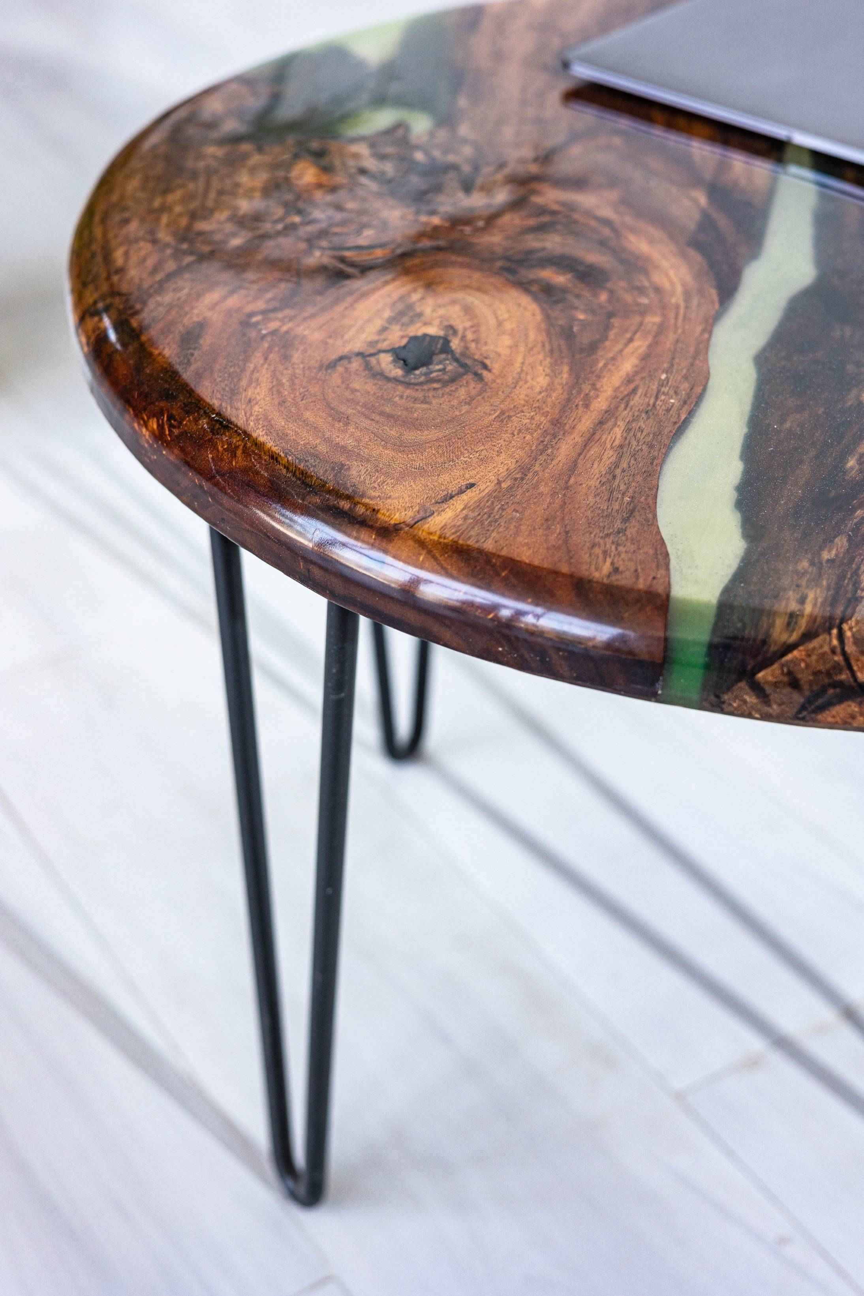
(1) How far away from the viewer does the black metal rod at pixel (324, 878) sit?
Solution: 99.4 cm.
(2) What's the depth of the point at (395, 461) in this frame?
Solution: 81.3 cm.
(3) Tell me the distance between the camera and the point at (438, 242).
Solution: 95.1 cm.
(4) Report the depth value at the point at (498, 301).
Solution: 90.5 cm.
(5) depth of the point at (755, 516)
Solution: 79.2 cm.
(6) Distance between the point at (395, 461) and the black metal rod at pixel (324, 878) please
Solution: 27.3 cm.
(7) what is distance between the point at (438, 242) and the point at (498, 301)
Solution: 6.6 cm.
